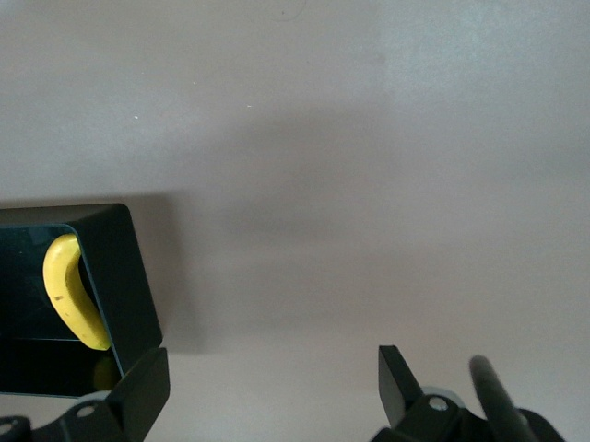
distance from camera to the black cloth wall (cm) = no black cloth wall in view
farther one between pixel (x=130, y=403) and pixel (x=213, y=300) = pixel (x=213, y=300)
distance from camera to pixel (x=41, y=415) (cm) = 62.3
